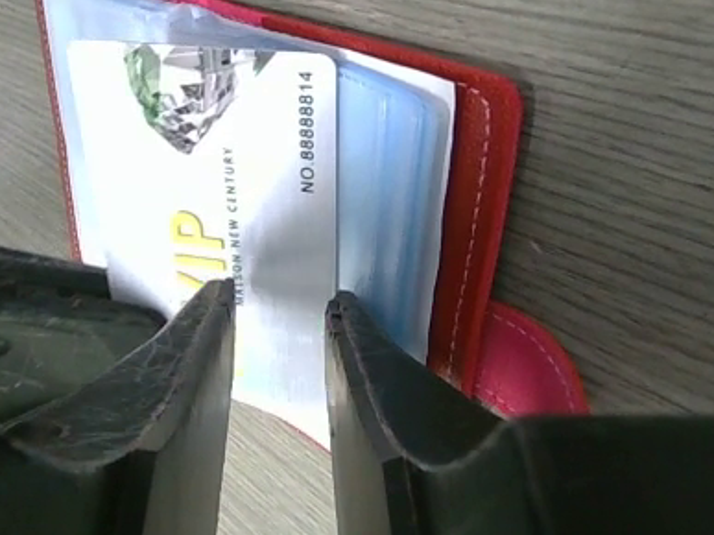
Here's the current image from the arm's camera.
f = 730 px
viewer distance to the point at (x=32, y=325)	0.155m.
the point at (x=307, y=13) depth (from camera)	0.137m.
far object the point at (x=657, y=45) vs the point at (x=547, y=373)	The point at (x=547, y=373).
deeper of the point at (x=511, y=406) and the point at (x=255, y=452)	The point at (x=255, y=452).
